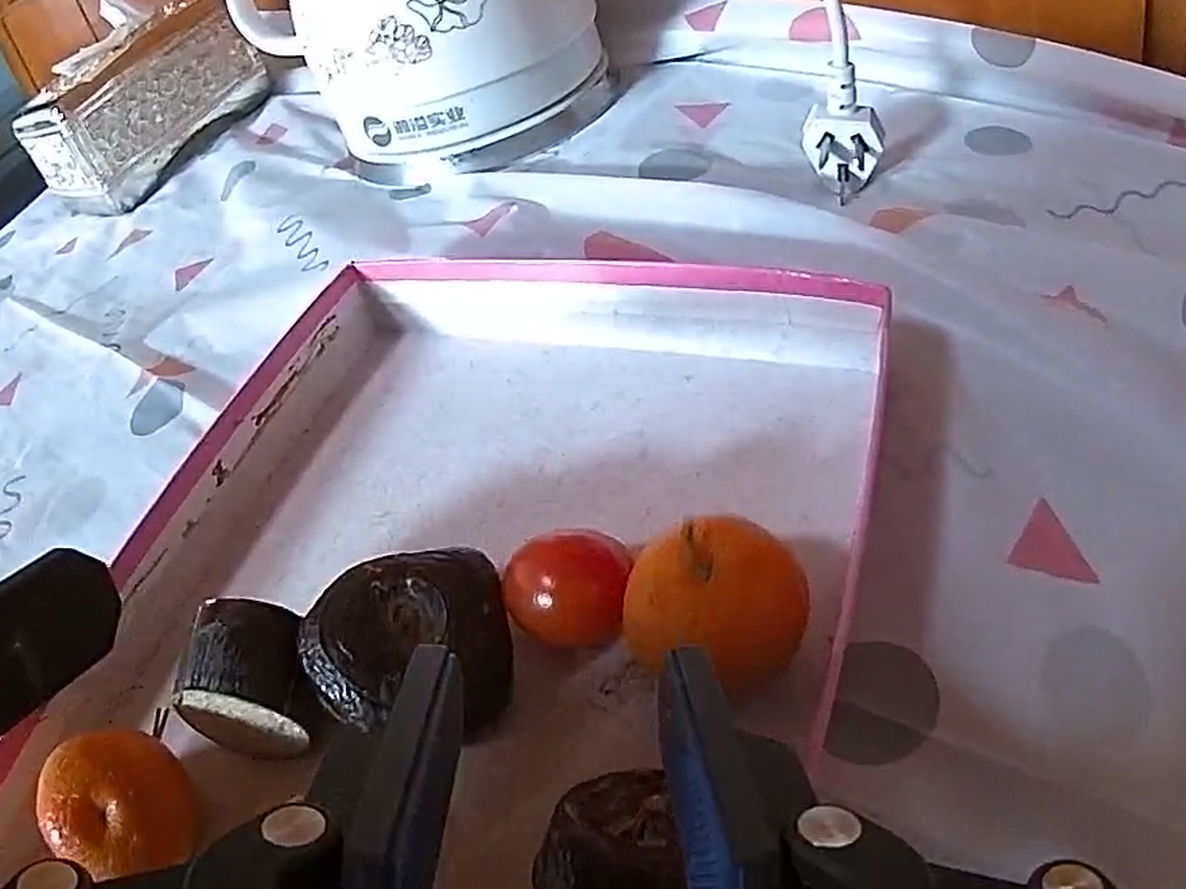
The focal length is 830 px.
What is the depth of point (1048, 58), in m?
0.287
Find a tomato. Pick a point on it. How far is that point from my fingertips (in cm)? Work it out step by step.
Where the fingertips would meet: pixel (562, 676), depth: about 12.9 cm
Tomato: pixel (564, 579), depth: about 17.5 cm
Ahead = object depth - fingertip depth = 17.5 - 12.9 = 4.6 cm
Right of the fingertips: about 0.1 cm
Down from the fingertips: about -0.8 cm
Straight-line distance = sqrt(ahead^2 + right^2 + down^2) = sqrt(4.6^2 + 0.1^2 + (-0.8)^2) = 4.7 cm
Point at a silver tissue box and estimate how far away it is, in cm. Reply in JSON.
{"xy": [131, 100], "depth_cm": 47.4}
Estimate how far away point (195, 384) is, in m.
0.313
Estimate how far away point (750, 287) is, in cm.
22.8
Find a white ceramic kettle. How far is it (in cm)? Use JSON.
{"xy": [444, 20], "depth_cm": 32.4}
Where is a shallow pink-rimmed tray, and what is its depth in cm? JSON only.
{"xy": [438, 403], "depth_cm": 26.2}
